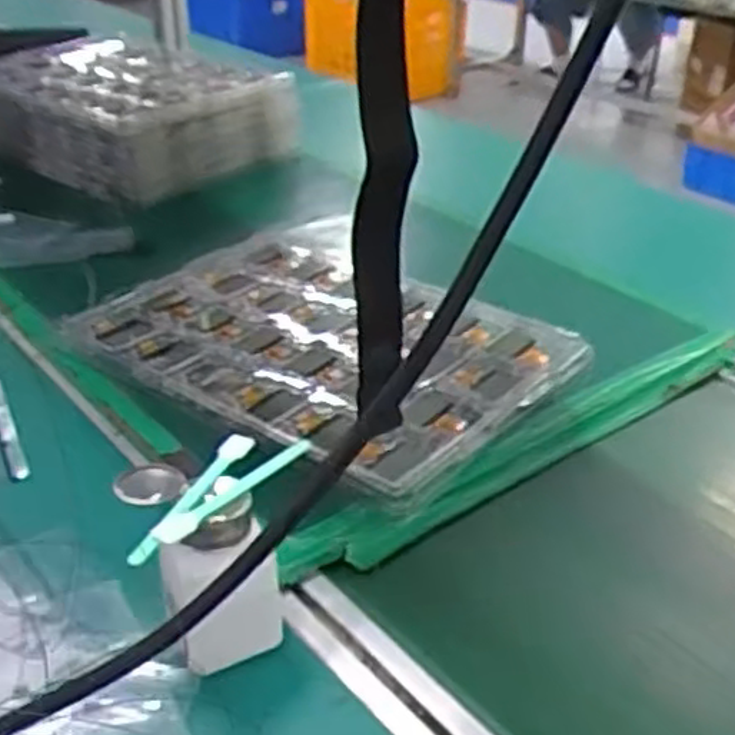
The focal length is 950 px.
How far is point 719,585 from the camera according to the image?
59.0cm

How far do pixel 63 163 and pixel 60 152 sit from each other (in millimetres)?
14

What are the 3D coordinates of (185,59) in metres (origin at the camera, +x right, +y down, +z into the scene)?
(-0.242, -0.409, 1.259)

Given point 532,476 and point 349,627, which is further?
point 532,476

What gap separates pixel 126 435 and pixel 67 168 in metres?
0.510

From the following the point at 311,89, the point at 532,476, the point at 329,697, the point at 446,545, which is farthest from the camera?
the point at 311,89

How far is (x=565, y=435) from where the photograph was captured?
2.283 feet

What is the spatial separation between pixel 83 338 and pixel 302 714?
0.407m

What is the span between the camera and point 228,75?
1.181 m

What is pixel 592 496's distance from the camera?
0.651 metres

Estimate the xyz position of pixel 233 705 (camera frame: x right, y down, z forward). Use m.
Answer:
(-0.070, 0.177, 0.493)

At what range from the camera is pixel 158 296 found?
82.1 cm

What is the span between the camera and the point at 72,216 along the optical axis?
1.025 metres

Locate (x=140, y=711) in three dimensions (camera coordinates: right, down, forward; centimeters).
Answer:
(-11.7, 17.8, 48.8)

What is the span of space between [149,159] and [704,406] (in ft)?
2.094

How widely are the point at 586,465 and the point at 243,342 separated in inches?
11.32

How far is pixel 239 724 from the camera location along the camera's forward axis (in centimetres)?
48.3

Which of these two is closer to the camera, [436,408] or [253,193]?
[436,408]

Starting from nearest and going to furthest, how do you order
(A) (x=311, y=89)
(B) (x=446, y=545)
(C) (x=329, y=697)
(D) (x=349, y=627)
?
(C) (x=329, y=697) < (D) (x=349, y=627) < (B) (x=446, y=545) < (A) (x=311, y=89)

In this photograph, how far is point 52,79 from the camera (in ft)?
3.772

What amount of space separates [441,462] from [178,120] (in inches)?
24.40

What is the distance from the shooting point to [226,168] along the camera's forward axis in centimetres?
110.5

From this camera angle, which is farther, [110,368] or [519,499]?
[110,368]
